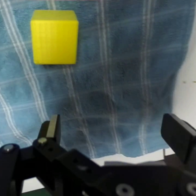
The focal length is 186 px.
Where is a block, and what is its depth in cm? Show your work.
Pixel: (54, 41)
Endpoints: (31, 37), (77, 37)
Apparent size = 77 - 31 = 46 px
Physical size ≈ 5.0 cm
Distance from the camera = focal length · physical size / apparent size = 186 · 5.0 / 46 = 20.2 cm
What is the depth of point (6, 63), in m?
0.270
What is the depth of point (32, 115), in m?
0.331
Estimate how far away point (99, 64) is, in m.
0.281
